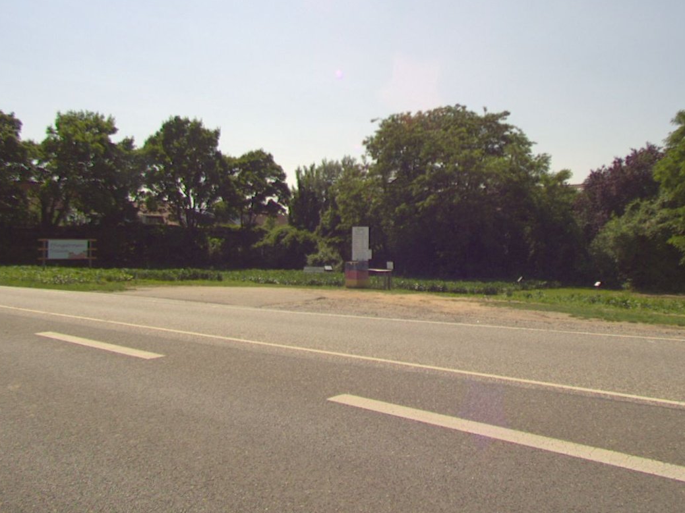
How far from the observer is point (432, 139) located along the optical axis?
5072 cm

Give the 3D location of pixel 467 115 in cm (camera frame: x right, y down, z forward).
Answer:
(1052, -1154, 5443)

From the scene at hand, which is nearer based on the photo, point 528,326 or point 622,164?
point 528,326

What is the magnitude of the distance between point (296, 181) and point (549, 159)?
3157cm

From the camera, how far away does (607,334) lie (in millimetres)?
11202

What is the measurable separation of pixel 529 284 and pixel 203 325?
34981 mm

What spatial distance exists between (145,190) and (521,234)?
40282mm

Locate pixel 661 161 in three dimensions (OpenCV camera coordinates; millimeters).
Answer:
(22041, -6406, 44200)

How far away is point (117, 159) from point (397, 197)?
26810 mm

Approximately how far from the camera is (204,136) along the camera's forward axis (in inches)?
2596

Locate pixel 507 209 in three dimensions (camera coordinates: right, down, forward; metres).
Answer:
(12.87, -3.55, 50.45)

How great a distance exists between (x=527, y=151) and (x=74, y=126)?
4086cm

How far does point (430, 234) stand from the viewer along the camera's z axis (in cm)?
5240

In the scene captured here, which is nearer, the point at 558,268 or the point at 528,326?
the point at 528,326

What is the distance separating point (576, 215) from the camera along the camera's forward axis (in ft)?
168

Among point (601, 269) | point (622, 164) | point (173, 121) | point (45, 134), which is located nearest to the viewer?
point (601, 269)

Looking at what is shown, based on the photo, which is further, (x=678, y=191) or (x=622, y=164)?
(x=622, y=164)

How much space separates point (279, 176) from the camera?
73.1 metres

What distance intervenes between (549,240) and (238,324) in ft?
136

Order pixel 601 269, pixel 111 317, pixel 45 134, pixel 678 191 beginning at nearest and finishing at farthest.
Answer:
pixel 111 317 → pixel 678 191 → pixel 601 269 → pixel 45 134

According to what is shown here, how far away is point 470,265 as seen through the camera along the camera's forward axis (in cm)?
5216

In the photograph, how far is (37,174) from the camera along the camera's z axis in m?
61.6

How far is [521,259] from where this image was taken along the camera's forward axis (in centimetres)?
5303
